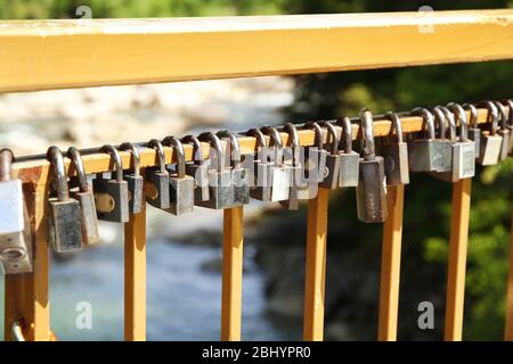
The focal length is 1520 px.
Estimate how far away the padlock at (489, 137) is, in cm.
145.2
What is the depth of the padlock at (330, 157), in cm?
131.8
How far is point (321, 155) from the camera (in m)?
1.314
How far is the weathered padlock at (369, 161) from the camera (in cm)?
134.8
